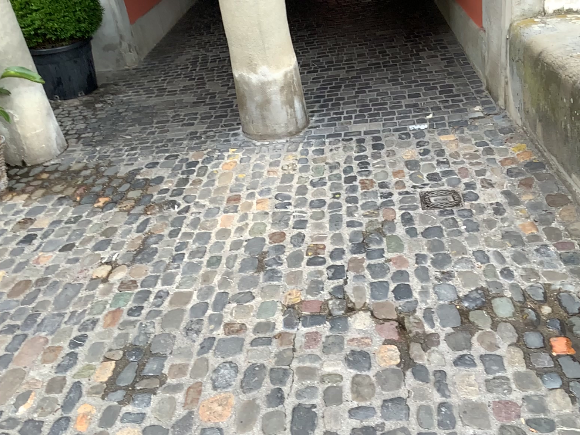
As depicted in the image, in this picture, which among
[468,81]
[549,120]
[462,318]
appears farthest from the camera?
[468,81]

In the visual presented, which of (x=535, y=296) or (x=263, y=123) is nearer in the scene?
(x=535, y=296)

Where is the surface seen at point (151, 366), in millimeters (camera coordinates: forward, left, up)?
(2229, 512, -553)

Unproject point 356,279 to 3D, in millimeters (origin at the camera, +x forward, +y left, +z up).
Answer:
(2512, -279, -262)

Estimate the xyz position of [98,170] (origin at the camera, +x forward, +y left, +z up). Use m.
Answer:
(3.89, 1.23, 0.30)

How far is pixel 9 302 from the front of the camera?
8.92 feet

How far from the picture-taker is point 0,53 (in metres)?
3.76

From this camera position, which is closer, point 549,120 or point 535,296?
point 535,296

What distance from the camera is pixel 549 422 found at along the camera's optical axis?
69.6 inches

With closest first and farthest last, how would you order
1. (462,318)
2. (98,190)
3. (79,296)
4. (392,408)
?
(392,408), (462,318), (79,296), (98,190)

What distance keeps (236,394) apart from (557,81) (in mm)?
2013

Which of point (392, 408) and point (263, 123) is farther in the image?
point (263, 123)

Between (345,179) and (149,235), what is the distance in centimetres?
108

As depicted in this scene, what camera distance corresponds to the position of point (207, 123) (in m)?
4.29

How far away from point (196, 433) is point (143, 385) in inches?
13.0

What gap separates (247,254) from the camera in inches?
111

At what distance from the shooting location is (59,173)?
12.9ft

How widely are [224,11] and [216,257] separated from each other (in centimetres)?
160

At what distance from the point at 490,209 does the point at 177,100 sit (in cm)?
288

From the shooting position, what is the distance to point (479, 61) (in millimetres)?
4229

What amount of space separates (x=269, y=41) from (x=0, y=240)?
1880 mm

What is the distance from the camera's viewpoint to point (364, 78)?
453 centimetres

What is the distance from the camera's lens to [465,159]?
3256 mm
